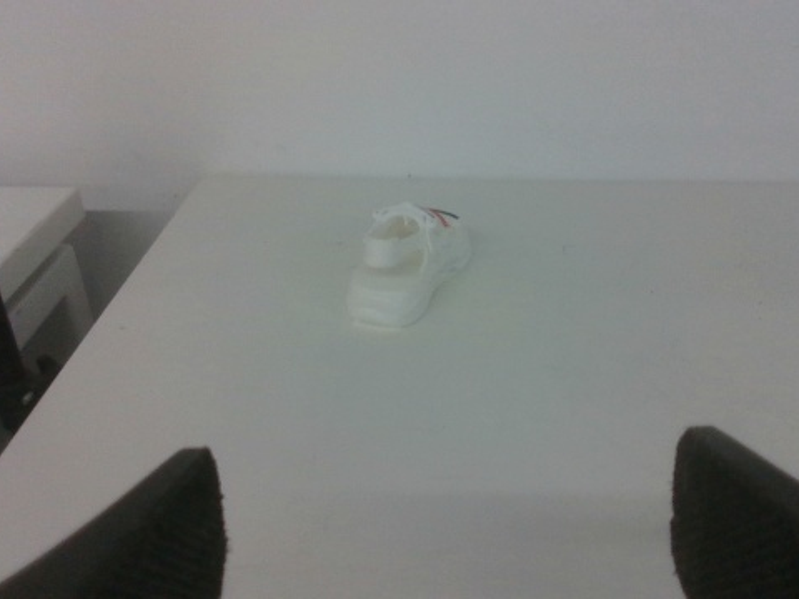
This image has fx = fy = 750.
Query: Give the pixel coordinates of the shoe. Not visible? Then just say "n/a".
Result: <410, 270>
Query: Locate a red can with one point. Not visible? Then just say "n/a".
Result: n/a
